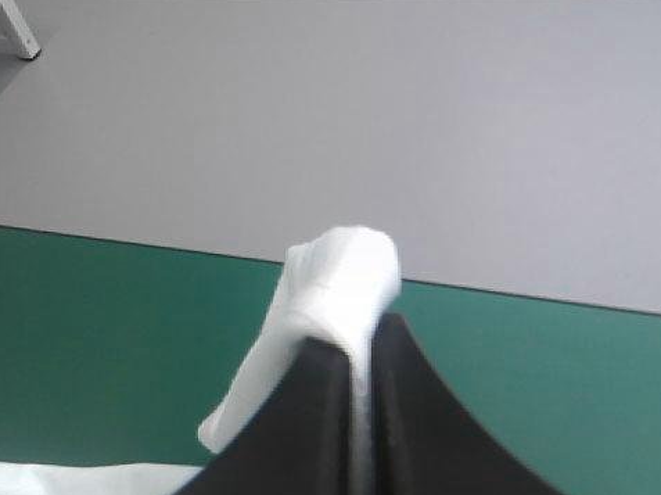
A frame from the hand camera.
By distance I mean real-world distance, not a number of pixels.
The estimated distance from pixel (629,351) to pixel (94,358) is 328 mm.
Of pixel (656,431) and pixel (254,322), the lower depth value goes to pixel (656,431).
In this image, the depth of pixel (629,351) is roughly 397 mm.
